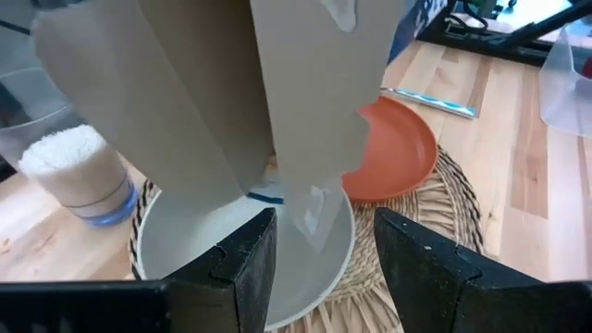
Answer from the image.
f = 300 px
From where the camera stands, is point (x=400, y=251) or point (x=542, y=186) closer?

point (x=400, y=251)

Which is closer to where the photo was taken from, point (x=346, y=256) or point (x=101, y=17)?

point (x=101, y=17)

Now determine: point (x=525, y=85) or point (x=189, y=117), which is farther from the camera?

point (x=525, y=85)

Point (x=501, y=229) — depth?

316 mm

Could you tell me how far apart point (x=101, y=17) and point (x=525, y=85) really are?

608 mm

